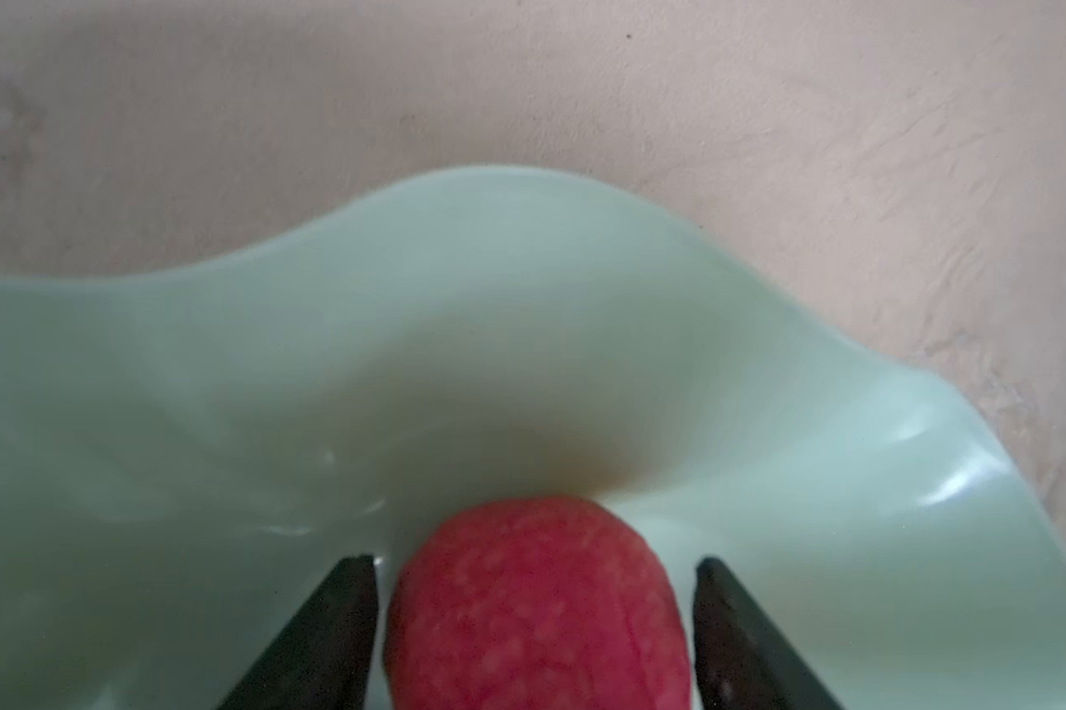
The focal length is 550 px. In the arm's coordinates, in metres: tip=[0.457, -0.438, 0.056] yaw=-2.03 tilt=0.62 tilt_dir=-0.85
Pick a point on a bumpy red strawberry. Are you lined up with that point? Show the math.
Bumpy red strawberry: at (537, 653)
Spot straight below the gripper: (527, 596)
Gap right in the picture ≈ -0.005 m
Gap up in the picture ≈ 0.003 m
Picture right, in the arm's axes = (cos(yaw), sin(yaw)) = (cos(-2.03), sin(-2.03)) = (-0.443, -0.896)
Picture up, in the arm's axes = (-sin(yaw), cos(yaw)) = (0.896, -0.443)
Move = gap right × picture right + gap up × picture up = -0.005 × (-0.443, -0.896) + 0.003 × (0.896, -0.443) = (0.005, 0.003) m
Target = tip + move = (0.457, -0.438) + (0.005, 0.003) = (0.462, -0.435) m
Distance to move = √(0.005² + 0.003²) = 0.006 m
Lined up (within 0.02 m)? 0.006 < 0.02, so yes
